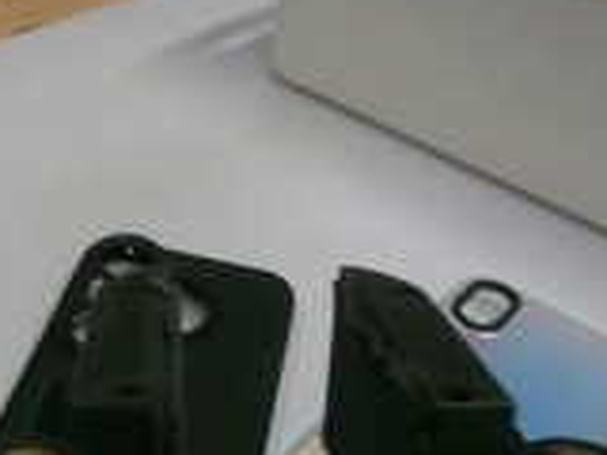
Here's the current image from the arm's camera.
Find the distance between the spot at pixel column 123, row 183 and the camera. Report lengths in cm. 34
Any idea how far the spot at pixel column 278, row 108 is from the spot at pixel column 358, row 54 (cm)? 5
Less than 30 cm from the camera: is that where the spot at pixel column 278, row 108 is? No.
